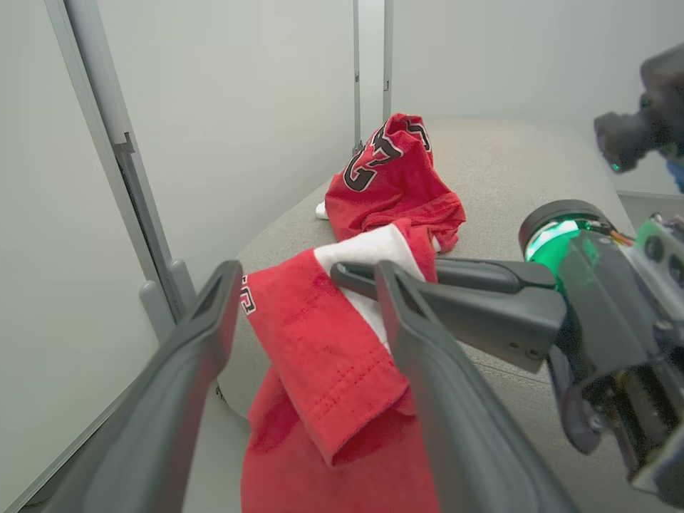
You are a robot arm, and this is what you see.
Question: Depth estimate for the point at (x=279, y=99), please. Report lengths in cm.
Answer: 93.5 centimetres

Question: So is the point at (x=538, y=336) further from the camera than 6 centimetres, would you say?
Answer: yes

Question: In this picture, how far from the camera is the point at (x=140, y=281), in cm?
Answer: 61.5 centimetres

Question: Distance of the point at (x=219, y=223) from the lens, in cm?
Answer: 79.7 centimetres

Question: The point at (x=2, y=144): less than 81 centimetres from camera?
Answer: yes

